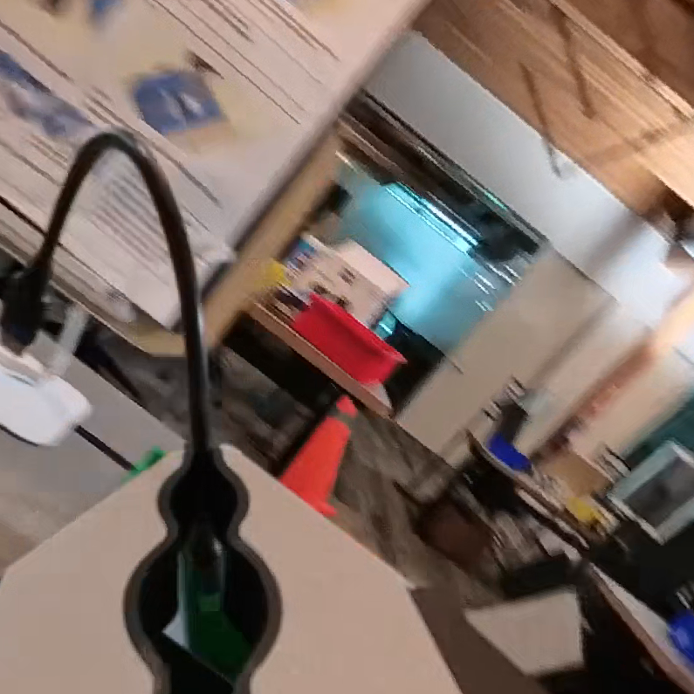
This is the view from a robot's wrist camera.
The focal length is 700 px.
the spot at pixel (67, 252) depth from viewpoint	19.2 in
line length the spot at pixel (71, 261) to the spot at pixel (232, 494)	16.5 in
the spot at pixel (67, 252) distance from the spot at pixel (244, 614)	17.4 in
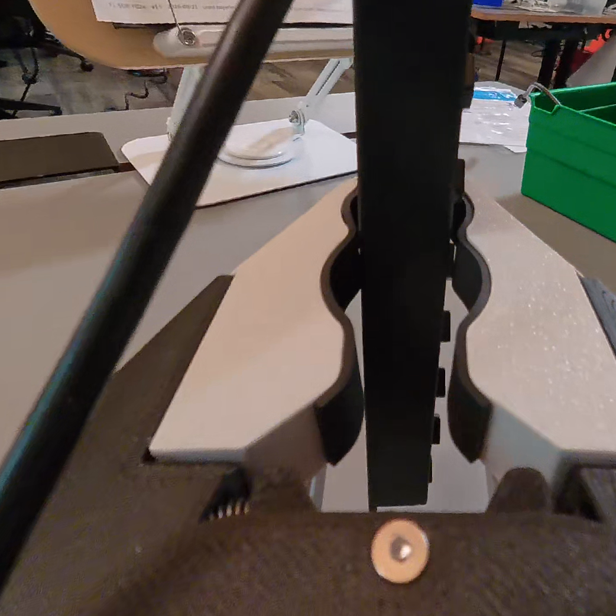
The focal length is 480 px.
the spot at pixel (272, 317) depth from viewpoint	3.5 in
line length the spot at pixel (263, 405) to the spot at pixel (191, 81)	15.2 in
the spot at pixel (566, 122) distance from the spot at pixel (508, 498)	16.2 in
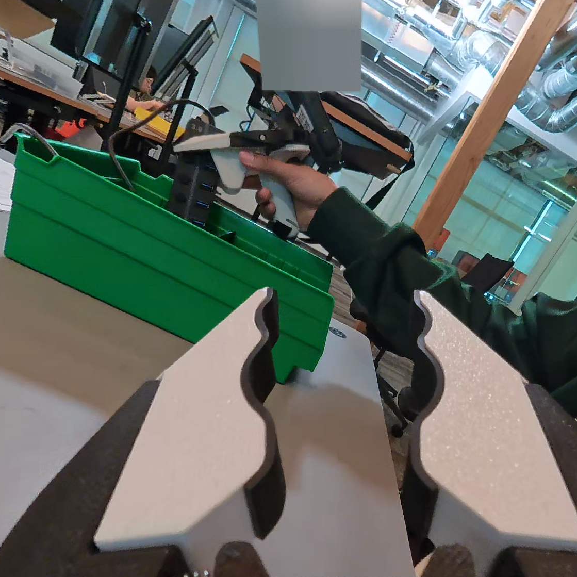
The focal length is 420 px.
the spot at pixel (218, 154) depth from viewpoint	20.1 in
line length the spot at pixel (409, 276) to the spot at pixel (218, 154)	10.2 in
the spot at pixel (428, 12) distance from the spot at pixel (564, 94)	60.6 in
